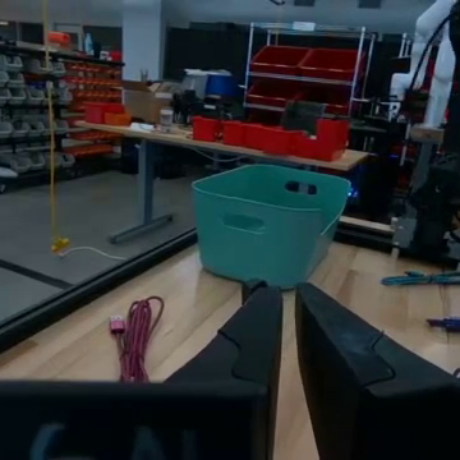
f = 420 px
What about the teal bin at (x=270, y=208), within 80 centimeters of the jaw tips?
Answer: yep
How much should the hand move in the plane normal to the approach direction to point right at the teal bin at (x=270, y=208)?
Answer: right: 0.4 centimeters, down: 8.7 centimeters
